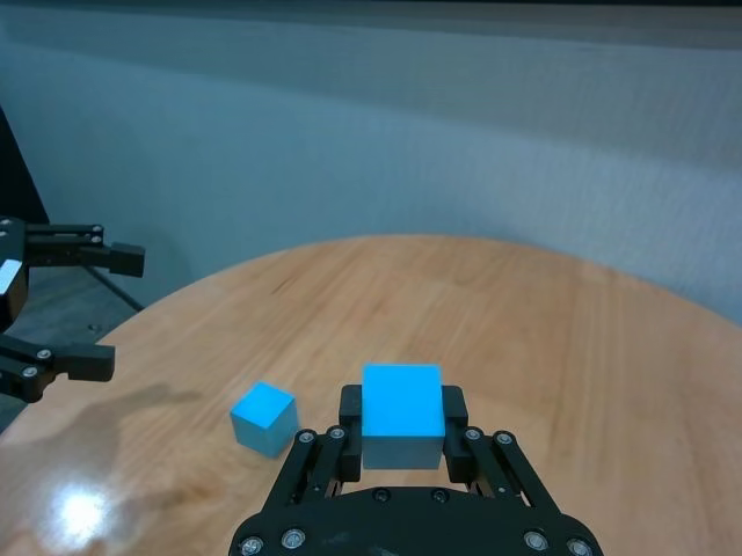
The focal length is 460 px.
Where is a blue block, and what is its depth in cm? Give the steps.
Pixel: (402, 423)
Edge pixels: (403, 364), (403, 468)
Apparent size = 468 − 364 = 104 px
Actual size ≈ 3.6 cm
Distance from the camera = focal length × actual size / apparent size = 460 × 3.6 / 104 = 15.9 cm
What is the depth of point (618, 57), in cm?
39.5
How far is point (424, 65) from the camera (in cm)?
51.8
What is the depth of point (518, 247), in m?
0.518
